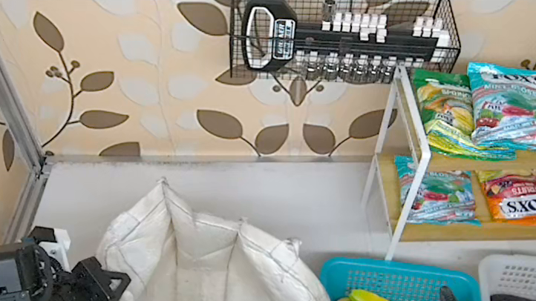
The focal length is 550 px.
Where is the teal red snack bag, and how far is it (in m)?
(514, 109), 0.758 m
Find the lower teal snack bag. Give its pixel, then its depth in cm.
(444, 198), 90.6 cm
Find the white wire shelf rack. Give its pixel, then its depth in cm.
(405, 113), 79.7 cm
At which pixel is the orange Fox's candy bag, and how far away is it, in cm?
(526, 199), 91.6 cm
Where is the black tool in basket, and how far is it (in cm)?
(272, 35), 85.1 cm
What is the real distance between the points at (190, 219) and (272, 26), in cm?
32.0
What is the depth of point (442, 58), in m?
0.861
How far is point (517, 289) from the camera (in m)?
0.978
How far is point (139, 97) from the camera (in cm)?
114.2
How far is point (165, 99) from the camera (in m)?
1.138
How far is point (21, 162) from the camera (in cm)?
123.4
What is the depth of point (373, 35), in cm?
83.6
